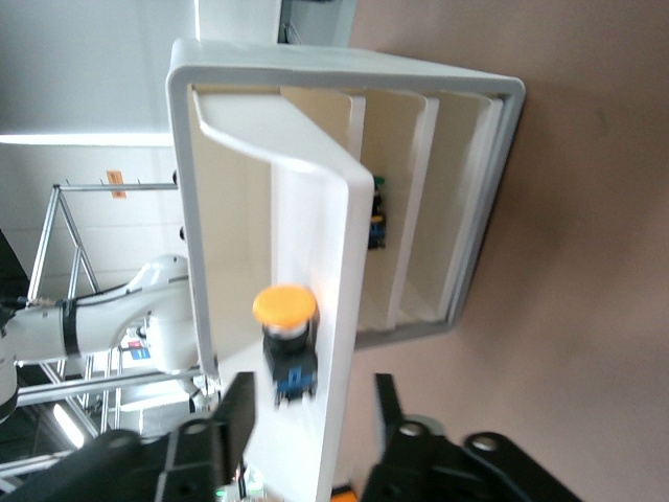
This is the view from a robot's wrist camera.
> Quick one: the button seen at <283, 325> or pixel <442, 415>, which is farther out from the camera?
Pixel <442, 415>
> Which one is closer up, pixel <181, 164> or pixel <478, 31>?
Pixel <181, 164>
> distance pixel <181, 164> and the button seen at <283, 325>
~13.6 cm
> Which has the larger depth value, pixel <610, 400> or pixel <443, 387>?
Pixel <443, 387>
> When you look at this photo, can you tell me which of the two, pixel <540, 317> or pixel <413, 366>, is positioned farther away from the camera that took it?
Pixel <413, 366>
